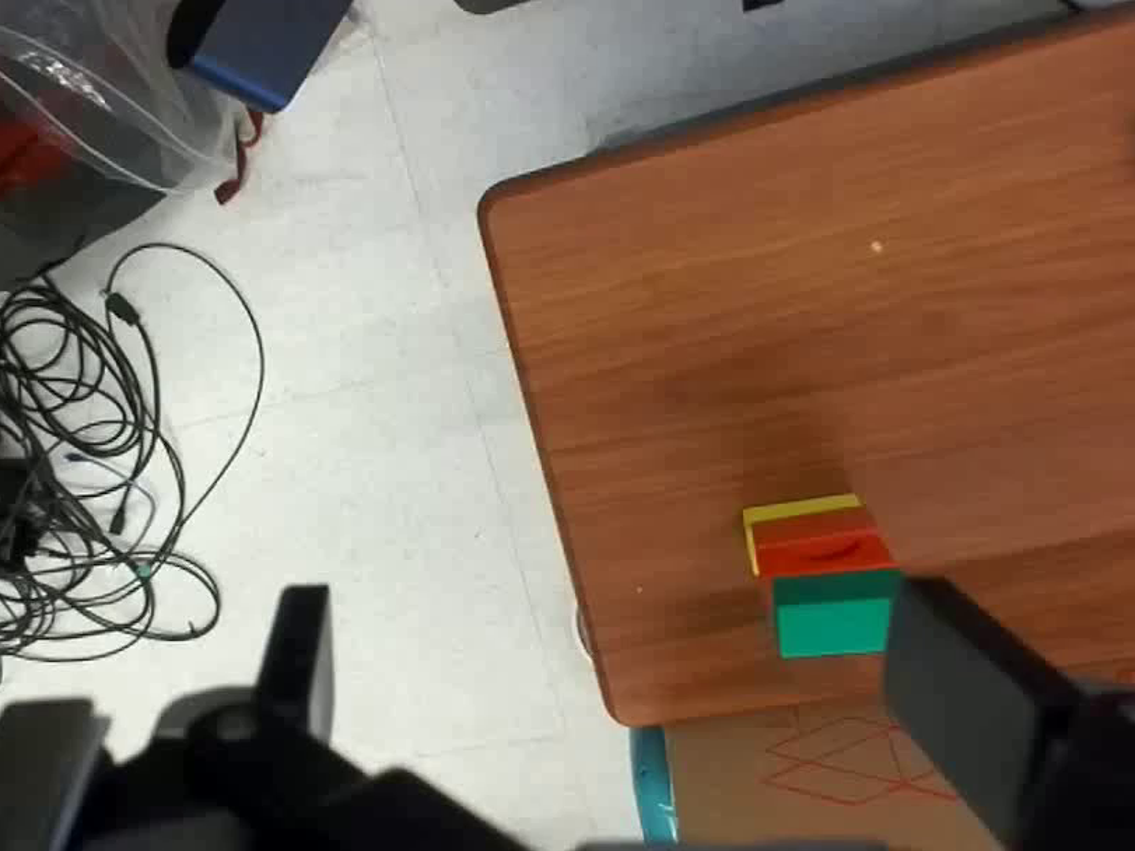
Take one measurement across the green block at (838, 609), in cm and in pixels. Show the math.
Actual size ≈ 3.9 cm
Edges: (836, 574), (841, 654)
Size in the image = sqrt((841 - 836)^2 + (654 - 574)^2) = 80 px
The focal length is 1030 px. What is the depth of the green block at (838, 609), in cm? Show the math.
Depth = focal length * actual size / size in the image = 1030 * 3.9 / 80 = 50.2 cm
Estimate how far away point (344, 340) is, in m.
1.453
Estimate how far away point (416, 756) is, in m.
1.733
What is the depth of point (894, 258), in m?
0.534
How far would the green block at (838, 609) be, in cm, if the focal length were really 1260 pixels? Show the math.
Depth = focal length * actual size / size in the image = 1260 * 3.9 / 80 = 61.4 cm
